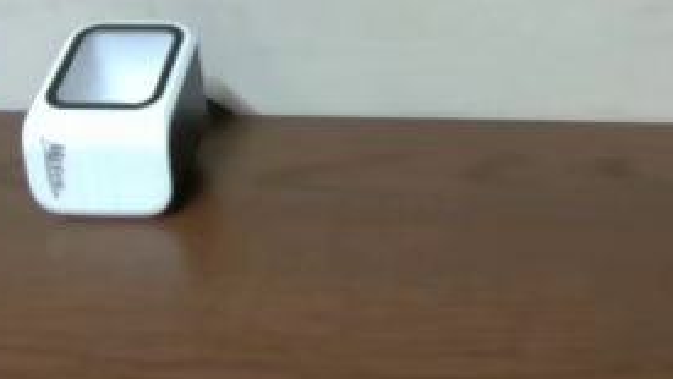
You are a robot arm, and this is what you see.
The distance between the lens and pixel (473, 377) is 35 centimetres.
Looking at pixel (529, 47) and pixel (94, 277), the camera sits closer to pixel (94, 277).
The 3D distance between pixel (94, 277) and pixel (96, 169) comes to 7 centimetres.
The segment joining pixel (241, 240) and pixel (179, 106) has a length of 9 centimetres.
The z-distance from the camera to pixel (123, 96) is 50 centimetres.
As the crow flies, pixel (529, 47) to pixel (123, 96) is 28 centimetres.
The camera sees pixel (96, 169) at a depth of 48 centimetres.
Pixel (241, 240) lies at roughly 47 centimetres from the camera.
